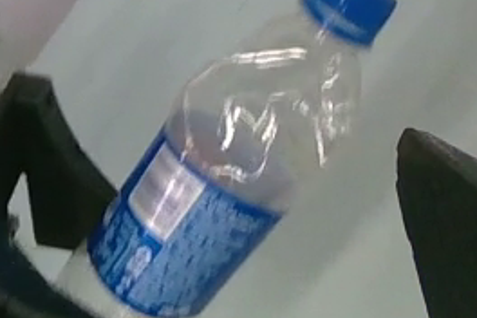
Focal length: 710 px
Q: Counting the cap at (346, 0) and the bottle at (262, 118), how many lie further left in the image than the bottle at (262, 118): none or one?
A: none
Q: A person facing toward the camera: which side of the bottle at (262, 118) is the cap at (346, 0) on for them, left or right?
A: left
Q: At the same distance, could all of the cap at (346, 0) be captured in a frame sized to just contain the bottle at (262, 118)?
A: yes
